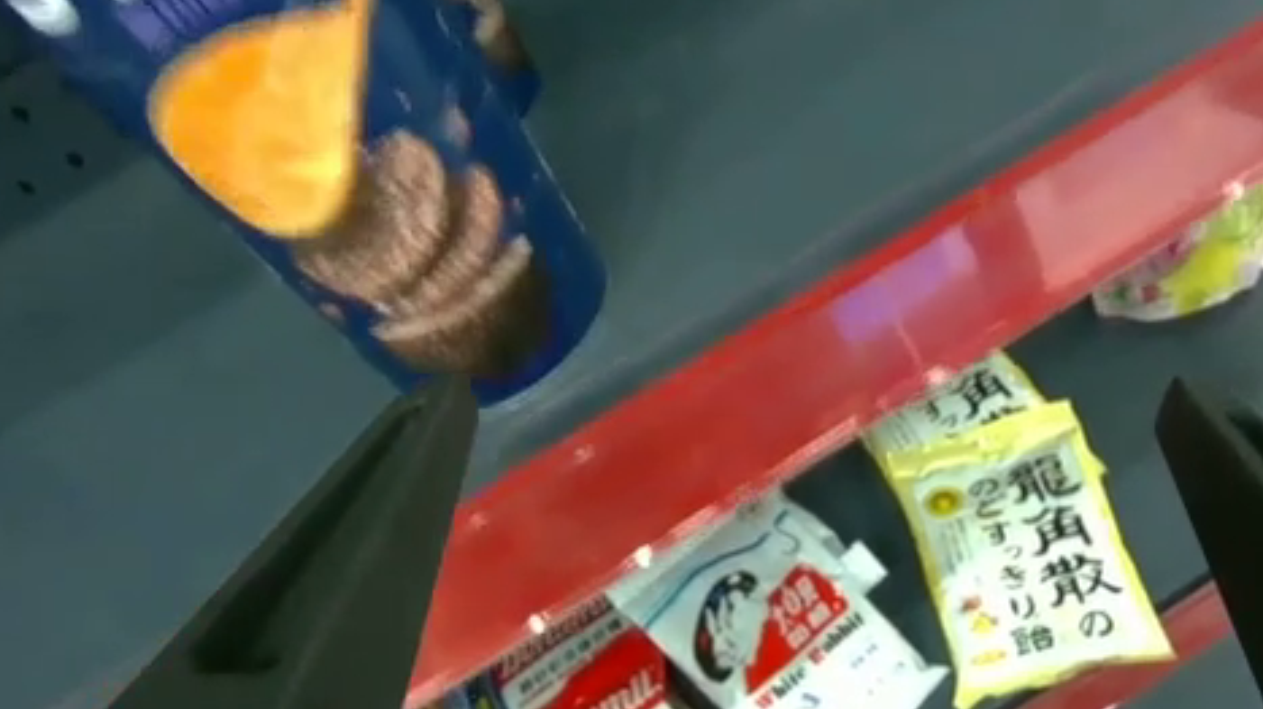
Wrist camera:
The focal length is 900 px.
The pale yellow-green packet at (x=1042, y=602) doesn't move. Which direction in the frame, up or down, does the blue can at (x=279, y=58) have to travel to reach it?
Down.

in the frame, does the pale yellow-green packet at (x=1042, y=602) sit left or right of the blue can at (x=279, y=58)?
Right.

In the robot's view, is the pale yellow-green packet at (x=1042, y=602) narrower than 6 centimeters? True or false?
False.

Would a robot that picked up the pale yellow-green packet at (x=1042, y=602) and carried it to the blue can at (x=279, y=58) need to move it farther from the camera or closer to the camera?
Closer.

